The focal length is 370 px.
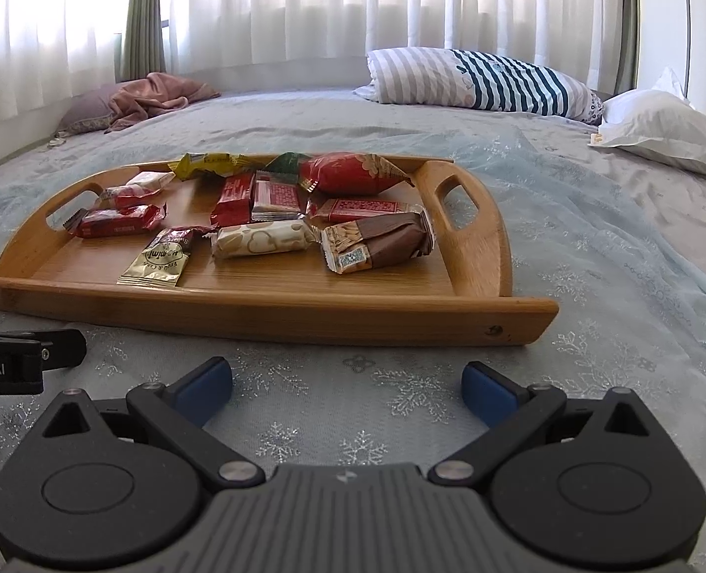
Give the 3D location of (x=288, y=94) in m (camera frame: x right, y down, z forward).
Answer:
(-0.245, -0.726, 1.257)

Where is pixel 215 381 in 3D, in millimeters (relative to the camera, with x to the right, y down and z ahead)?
(-47, 33, 119)

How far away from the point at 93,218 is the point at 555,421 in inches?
12.50

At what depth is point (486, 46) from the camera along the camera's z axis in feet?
4.244

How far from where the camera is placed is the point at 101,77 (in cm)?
105.7

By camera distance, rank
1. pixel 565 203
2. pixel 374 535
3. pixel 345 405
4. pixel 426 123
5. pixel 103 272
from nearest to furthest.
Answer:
pixel 374 535, pixel 345 405, pixel 103 272, pixel 565 203, pixel 426 123

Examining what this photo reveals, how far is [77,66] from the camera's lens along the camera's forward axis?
2.981ft

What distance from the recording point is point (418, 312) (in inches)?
5.98

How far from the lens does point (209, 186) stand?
12.67 inches

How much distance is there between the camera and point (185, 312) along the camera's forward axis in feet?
0.513

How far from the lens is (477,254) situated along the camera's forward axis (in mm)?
193

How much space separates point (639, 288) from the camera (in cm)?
19.6

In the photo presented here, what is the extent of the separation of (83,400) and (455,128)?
2.514ft

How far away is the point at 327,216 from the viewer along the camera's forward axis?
9.92 inches

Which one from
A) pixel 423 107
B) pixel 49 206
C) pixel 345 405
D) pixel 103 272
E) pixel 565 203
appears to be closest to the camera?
pixel 345 405

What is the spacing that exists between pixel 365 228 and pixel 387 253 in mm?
29

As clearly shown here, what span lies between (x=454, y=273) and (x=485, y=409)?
0.102 meters

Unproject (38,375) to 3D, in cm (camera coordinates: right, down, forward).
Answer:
(-13.0, 3.8, 10.9)

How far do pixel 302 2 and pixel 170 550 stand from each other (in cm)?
175.6

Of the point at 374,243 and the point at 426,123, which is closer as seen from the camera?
the point at 374,243

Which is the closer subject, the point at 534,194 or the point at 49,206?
the point at 49,206

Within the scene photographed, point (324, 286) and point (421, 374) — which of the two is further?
point (324, 286)

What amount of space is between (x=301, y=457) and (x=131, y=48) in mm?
1773
